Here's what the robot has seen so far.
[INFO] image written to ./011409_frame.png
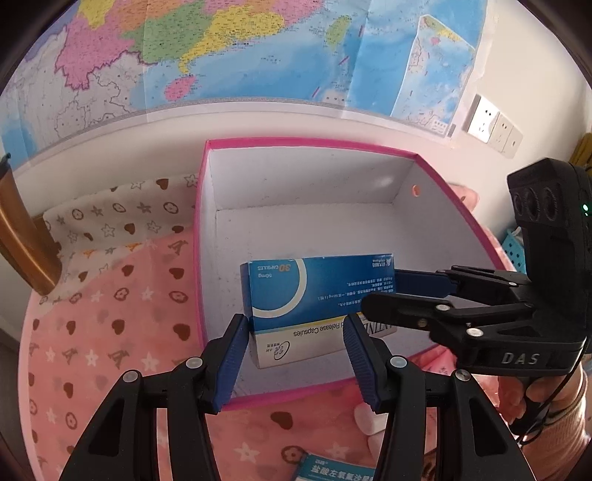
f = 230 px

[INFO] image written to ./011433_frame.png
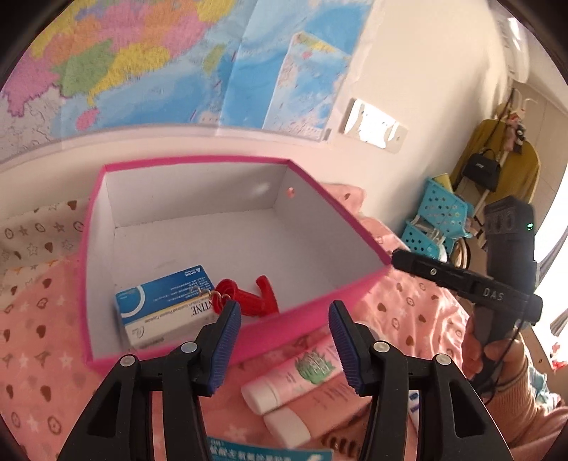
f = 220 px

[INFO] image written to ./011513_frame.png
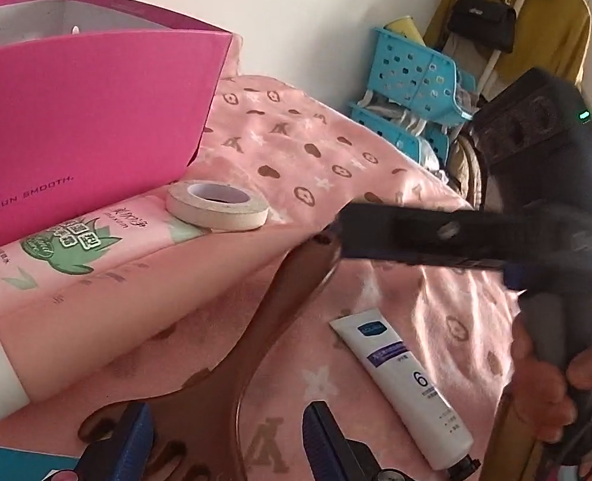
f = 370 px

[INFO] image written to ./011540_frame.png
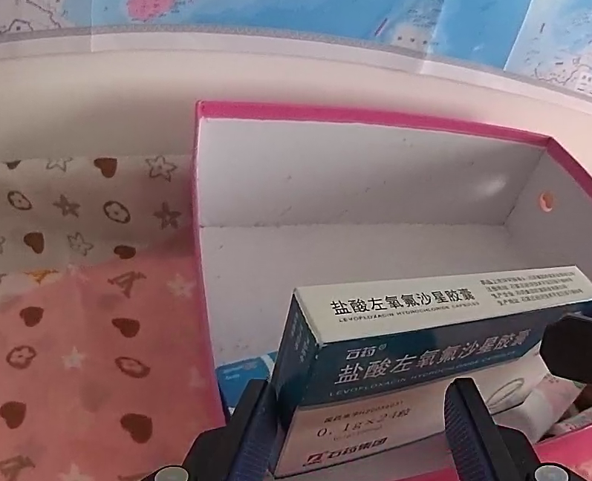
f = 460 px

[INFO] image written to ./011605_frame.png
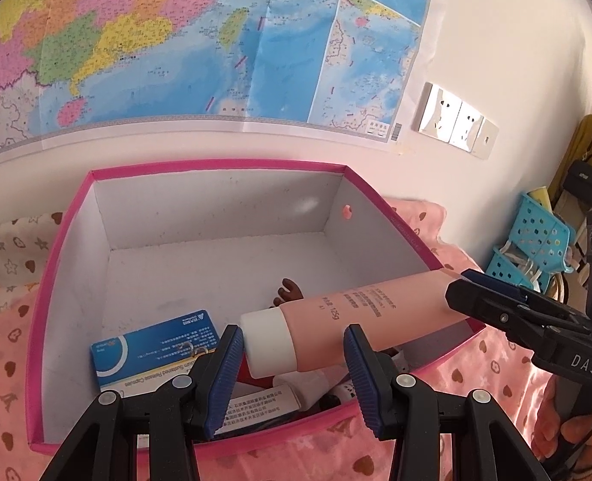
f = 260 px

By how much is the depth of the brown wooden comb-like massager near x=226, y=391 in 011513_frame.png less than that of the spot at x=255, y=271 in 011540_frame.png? 19.9 centimeters.
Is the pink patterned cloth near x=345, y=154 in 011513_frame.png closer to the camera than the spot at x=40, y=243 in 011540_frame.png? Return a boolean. False
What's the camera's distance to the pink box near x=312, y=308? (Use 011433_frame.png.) Approx. 15.7 centimeters.
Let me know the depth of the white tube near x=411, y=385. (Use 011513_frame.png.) Approx. 15.2 centimeters.
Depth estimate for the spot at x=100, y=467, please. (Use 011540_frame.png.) Approx. 19.8 centimeters.
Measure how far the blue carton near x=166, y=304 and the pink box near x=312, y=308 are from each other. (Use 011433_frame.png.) Approx. 13.5 centimeters.
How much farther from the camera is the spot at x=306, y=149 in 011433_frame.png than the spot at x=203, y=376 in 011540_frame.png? 12.5 centimeters.
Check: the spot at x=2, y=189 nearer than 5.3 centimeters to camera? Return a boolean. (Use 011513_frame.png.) False
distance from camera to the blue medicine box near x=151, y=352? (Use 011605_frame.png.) Approx. 15.8 centimeters.
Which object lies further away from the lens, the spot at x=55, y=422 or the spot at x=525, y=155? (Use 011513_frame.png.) The spot at x=525, y=155.
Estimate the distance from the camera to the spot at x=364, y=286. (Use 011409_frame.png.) Approx. 13.6 centimeters.
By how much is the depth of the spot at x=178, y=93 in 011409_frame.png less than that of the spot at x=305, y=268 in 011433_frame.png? 13.5 centimeters.
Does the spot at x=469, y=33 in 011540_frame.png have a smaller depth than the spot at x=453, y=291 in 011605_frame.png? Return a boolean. False
